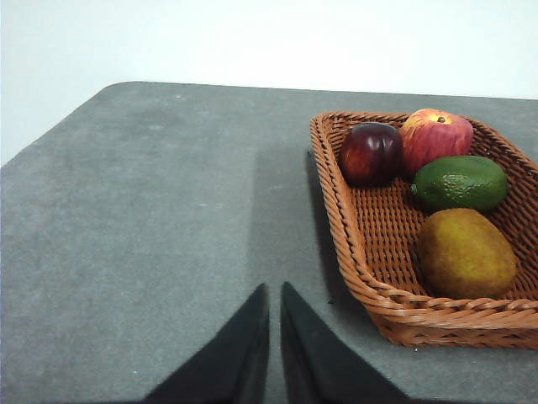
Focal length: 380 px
Looking at the dark purple fruit @ x=372, y=147, how wide is it? No need to be exact. Reply in plain English. The real-world width of the dark purple fruit @ x=372, y=147 is close to 60 mm.
Can you tell how far the red apple @ x=434, y=134 is from the camera? No need to be exact. Reply in plain English. The z-distance from the camera to the red apple @ x=434, y=134 is 366 mm.
Depth reading at the dark purple fruit @ x=372, y=147? No need to be exact. Reply in plain English. Relative to the camera, the dark purple fruit @ x=372, y=147 sits at a depth of 365 mm.
Using depth, how far is the red apple @ x=434, y=134 from the dark purple fruit @ x=372, y=147? No need to be exact. Reply in plain English. In the real scene, the red apple @ x=434, y=134 and the dark purple fruit @ x=372, y=147 are separated by 60 mm, point to point.
